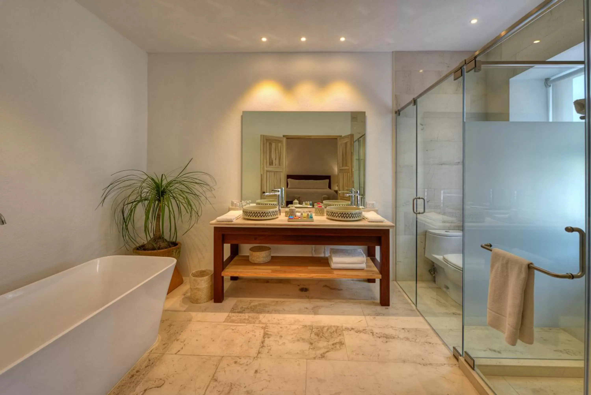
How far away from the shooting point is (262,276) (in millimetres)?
2467

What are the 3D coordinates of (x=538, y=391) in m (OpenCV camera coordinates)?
(1.23, 0.98, 1.30)

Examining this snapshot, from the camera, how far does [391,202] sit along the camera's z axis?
112 inches

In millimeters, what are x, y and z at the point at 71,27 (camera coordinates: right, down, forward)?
(-1741, -1317, 1992)

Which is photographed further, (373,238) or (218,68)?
(218,68)

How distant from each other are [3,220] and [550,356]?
2972mm

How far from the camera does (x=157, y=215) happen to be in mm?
2533

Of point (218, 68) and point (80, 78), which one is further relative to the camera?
point (218, 68)

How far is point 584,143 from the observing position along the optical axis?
3.23ft

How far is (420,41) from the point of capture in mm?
2566

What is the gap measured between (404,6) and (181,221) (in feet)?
9.65

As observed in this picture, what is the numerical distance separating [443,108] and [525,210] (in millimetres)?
994

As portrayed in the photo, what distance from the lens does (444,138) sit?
2078 mm

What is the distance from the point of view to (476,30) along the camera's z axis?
238cm

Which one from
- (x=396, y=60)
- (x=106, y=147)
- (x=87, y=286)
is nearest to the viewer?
(x=87, y=286)

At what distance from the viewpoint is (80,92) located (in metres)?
2.07

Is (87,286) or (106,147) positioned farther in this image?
(106,147)

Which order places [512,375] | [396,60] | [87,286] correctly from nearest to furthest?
1. [512,375]
2. [87,286]
3. [396,60]

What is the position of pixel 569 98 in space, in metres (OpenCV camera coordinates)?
(1.25, -0.45, 1.17)

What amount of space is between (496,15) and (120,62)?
3.41m

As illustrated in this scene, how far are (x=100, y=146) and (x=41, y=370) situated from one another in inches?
73.9

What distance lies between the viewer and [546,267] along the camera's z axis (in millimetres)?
1325

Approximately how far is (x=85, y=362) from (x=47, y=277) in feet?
2.35
